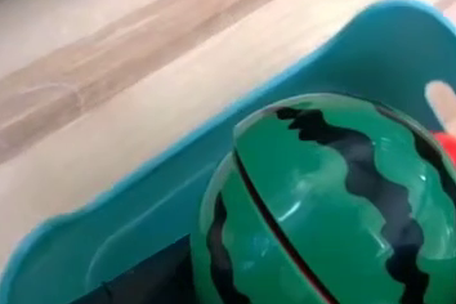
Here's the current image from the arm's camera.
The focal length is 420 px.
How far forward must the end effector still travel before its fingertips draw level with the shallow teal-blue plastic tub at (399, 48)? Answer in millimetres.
57
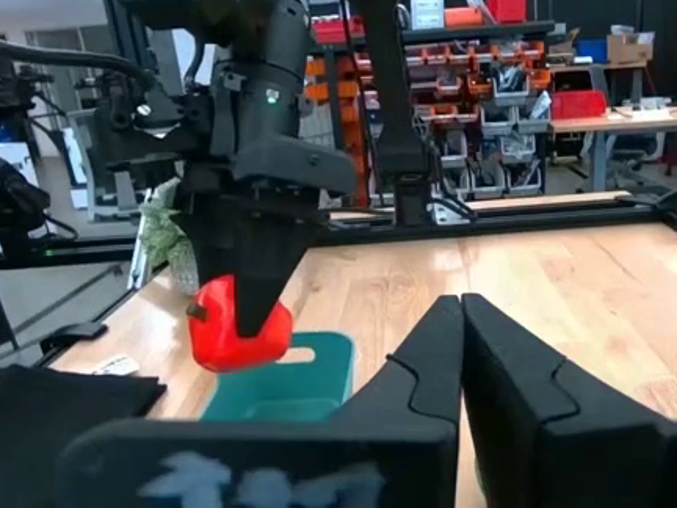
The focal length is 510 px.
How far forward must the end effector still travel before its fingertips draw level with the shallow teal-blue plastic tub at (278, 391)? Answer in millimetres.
218
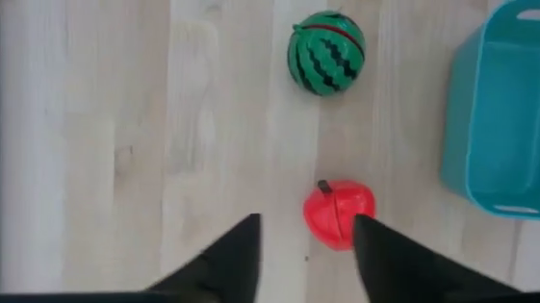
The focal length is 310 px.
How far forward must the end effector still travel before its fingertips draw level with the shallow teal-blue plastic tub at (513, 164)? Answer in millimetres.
165
